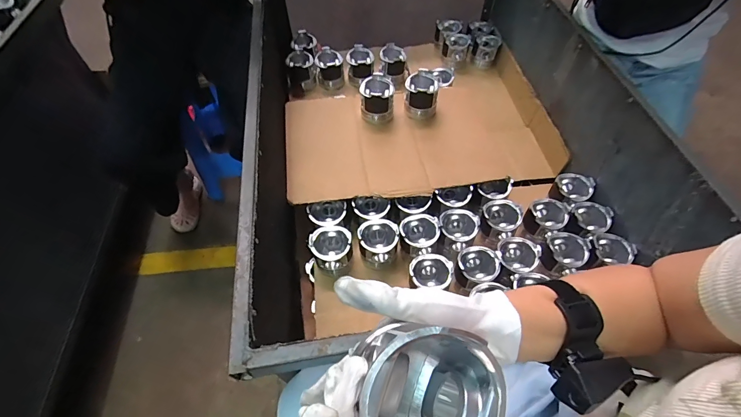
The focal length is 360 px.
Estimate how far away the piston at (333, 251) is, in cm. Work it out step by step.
Endpoints: (334, 226), (334, 276)
Actual size ~ 10.5 cm
Size in the image = 276 - 226 = 50 px
Distance = focal length * actual size / size in the image = 360 * 10.5 / 50 = 75.6 cm
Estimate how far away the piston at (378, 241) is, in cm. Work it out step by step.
Endpoints: (378, 219), (378, 269)
Actual size ~ 10.6 cm
Size in the image = 269 - 219 = 50 px
Distance = focal length * actual size / size in the image = 360 * 10.6 / 50 = 76.3 cm
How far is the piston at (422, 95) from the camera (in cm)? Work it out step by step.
Endpoints: (422, 69), (422, 120)
Actual size ~ 12.9 cm
Size in the image = 120 - 69 = 51 px
Distance = focal length * actual size / size in the image = 360 * 12.9 / 51 = 91.1 cm
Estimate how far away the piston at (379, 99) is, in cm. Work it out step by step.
Endpoints: (376, 73), (376, 124)
Actual size ~ 12.6 cm
Size in the image = 124 - 73 = 51 px
Distance = focal length * actual size / size in the image = 360 * 12.6 / 51 = 88.9 cm
